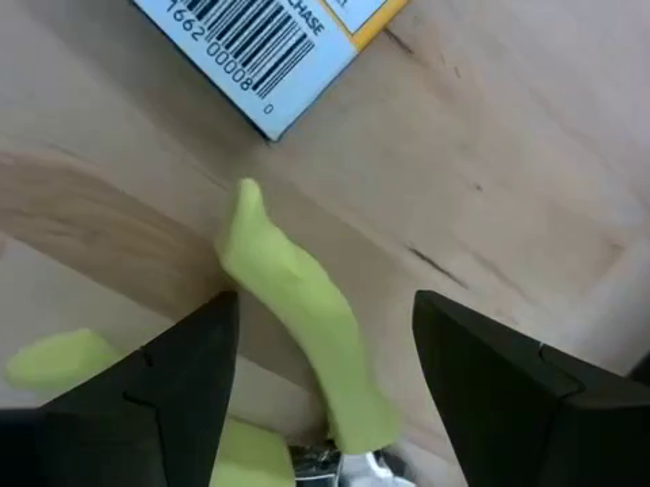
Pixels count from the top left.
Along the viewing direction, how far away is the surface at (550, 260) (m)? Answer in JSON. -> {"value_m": 0.124}
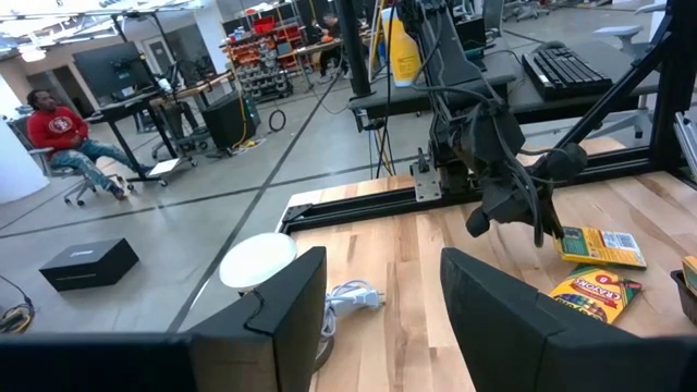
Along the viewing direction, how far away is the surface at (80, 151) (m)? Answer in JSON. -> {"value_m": 3.663}
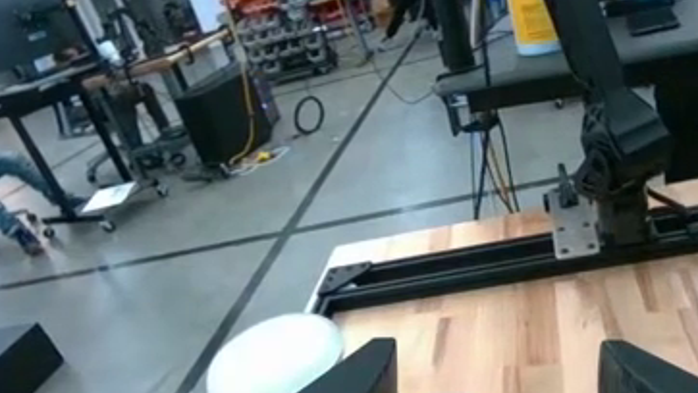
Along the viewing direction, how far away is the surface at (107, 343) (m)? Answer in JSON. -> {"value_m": 2.836}
